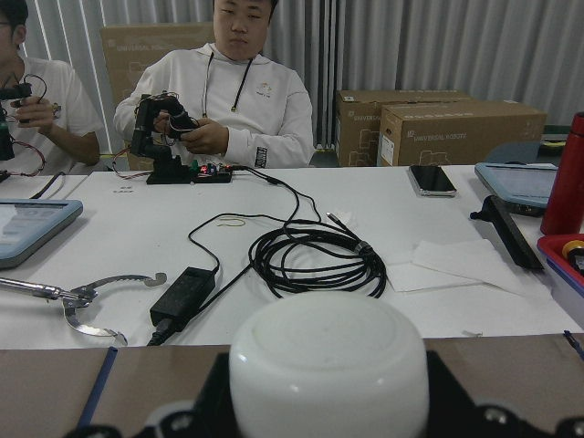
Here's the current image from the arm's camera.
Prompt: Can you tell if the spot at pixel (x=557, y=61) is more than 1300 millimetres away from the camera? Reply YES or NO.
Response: YES

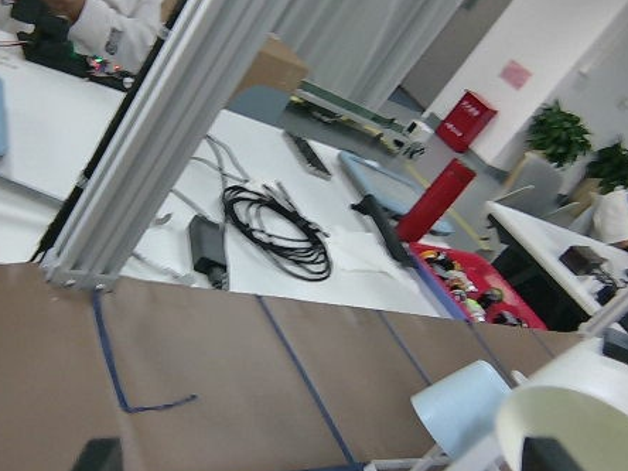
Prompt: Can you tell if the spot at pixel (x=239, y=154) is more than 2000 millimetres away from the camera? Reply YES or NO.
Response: NO

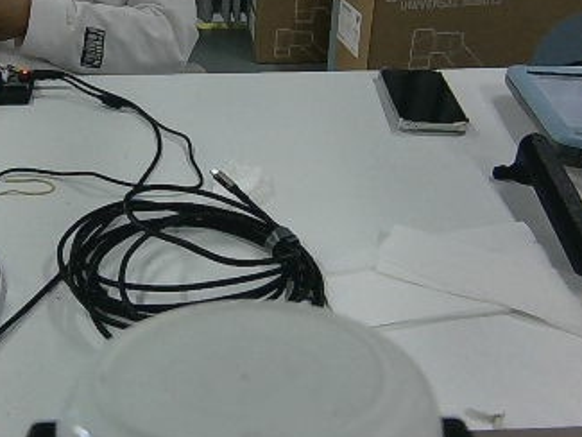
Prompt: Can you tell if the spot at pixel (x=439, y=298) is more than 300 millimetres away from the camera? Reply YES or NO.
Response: YES

